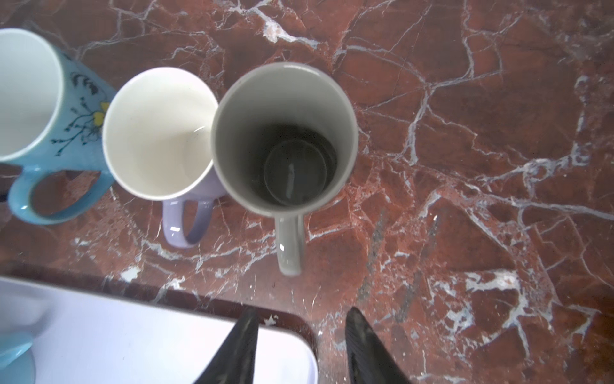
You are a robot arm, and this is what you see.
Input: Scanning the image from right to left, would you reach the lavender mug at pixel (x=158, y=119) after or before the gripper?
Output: after
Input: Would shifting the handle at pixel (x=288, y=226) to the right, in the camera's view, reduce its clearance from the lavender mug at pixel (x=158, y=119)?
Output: no
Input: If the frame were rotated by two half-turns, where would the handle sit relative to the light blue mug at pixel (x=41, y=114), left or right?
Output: right
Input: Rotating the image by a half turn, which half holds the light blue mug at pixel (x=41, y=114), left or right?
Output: right
